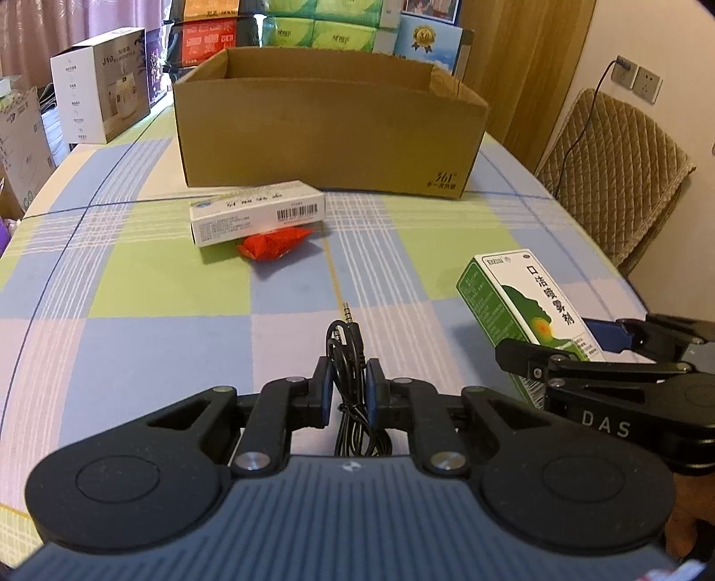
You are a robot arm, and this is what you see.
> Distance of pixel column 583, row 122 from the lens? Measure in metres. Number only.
0.694
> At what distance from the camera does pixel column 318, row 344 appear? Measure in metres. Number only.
0.234
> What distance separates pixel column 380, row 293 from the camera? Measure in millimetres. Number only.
276
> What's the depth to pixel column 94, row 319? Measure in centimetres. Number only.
21.4
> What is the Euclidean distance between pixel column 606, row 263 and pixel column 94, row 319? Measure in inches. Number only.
23.1
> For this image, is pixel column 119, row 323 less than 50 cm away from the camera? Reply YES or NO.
YES
